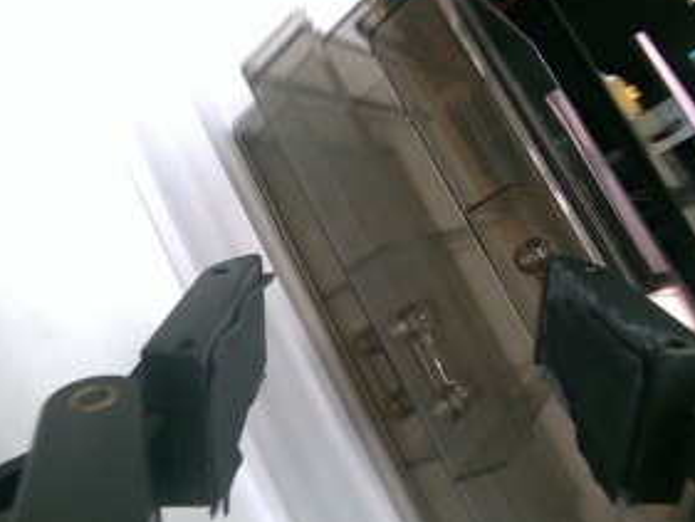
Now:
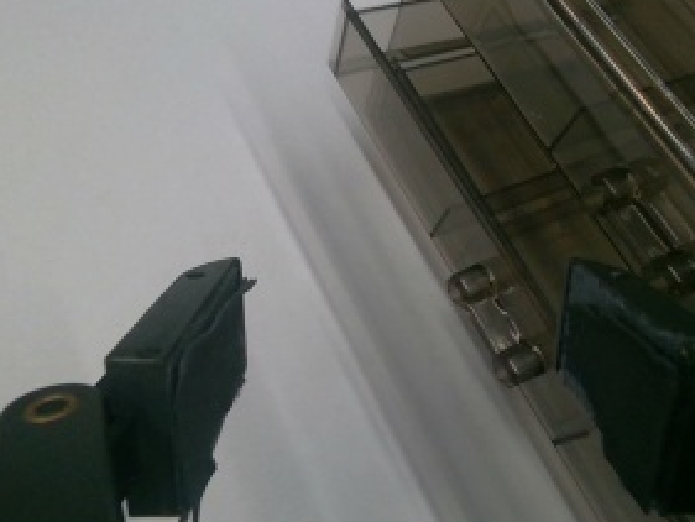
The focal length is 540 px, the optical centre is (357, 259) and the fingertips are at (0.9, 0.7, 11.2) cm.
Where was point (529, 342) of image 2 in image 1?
[455, 383]
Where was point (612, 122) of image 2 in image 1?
[526, 198]
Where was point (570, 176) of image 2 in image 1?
[480, 236]
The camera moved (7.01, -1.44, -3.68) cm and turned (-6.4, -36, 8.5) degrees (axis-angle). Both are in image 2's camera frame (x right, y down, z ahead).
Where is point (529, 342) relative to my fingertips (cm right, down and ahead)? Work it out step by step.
Match in image 1: (455, 383)
Lens distortion: small
Without the rotation = (455, 383) rotated by (6.4, 36, -8.5) degrees = (936, 303)
Shift in x = 936 − 529 = 407 px
Pixels from centre = 936 − 357 = 579 px
Depth = (focal length × move right − pixels from centre × move ahead) ÷ shift = (540 × 7.01 − 579 × (-3.68)) ÷ 407 = (3785.4 − (-2130.72)) ÷ 407 = 5916.12 ÷ 407 = 14.5 cm
Right of the camera = (x − centre x) × depth ÷ focal length = (529 − 357) × 14.5 ÷ 540 = 4.6 cm
Down from the camera = (y − centre y) × depth ÷ focal length = (342 − 259) × 14.5 ÷ 540 = 2.2 cm
From the fingertips = (right, down, depth) − fingertips = (4.6, 2.2, 14.5) − (0.9, 0.7, 11.2) = (3.7, 1.5, 3.3) cm
Between the fingers? no
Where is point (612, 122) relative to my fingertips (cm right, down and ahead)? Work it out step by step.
Match in image 1: (526, 198)
Lens distortion: small
Without the rotation = (526, 198) rotated by (6.4, 36, -8.5) degrees = (1070, 1)
Shift in x = 1070 − 612 = 458 px
Pixels from centre = 1070 − 357 = 713 px
Depth = (focal length × move right − pixels from centre × move ahead) ÷ shift = (540 × 7.01 − 713 × (-3.68)) ÷ 458 = (3785.4 − (-2623.84)) ÷ 458 = 6409.24 ÷ 458 = 14.0 cm
Right of the camera = (x − centre x) × depth ÷ focal length = (612 − 357) × 14.0 ÷ 540 = 6.6 cm
Down from the camera = (y − centre y) × depth ÷ focal length = (122 − 259) × 14.0 ÷ 540 = -3.6 cm
From the fingertips = (right, down, depth) − fingertips = (6.6, -3.6, 14.0) − (0.9, 0.7, 11.2) = (5.7, -4.3, 2.8) cm
Between the fingers? no
